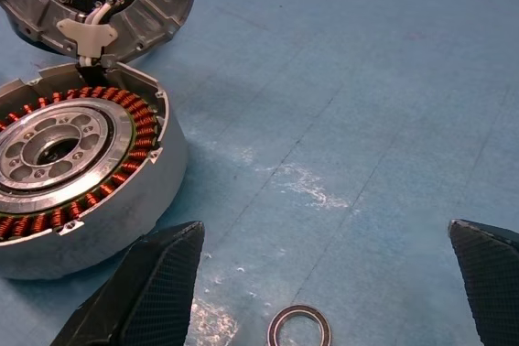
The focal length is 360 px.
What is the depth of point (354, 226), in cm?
14.7
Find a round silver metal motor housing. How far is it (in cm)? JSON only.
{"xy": [65, 146], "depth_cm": 15.4}
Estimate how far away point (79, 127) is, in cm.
15.2
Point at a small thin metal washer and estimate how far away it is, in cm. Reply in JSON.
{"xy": [291, 311], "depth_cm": 12.9}
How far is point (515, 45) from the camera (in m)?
0.21
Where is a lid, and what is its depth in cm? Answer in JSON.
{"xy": [108, 17], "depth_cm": 15.9}
